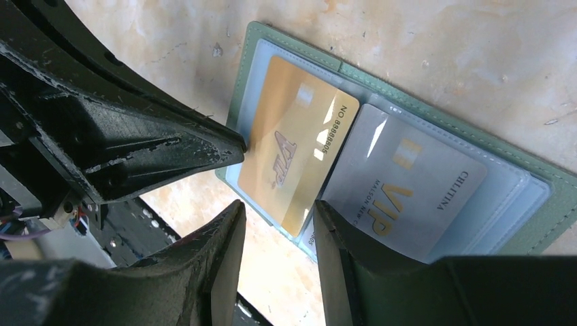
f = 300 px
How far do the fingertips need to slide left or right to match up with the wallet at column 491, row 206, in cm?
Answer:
right 7.8cm
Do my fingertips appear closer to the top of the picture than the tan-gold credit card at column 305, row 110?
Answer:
no
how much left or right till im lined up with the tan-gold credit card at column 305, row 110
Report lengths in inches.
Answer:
right 0.5in
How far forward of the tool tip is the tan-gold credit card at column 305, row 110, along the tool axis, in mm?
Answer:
32mm
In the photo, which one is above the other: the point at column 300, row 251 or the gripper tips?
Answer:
the gripper tips
